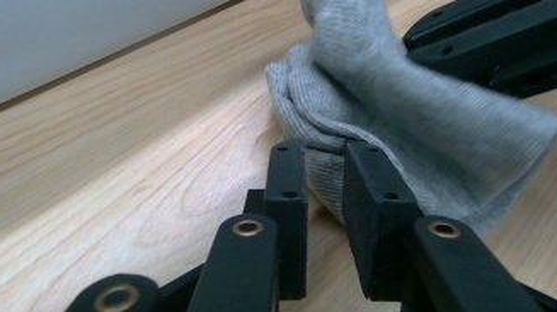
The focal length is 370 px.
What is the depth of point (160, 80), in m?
0.144
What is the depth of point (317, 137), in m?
0.101
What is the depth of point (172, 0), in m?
0.146
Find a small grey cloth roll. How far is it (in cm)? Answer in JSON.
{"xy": [464, 137], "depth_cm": 8.7}
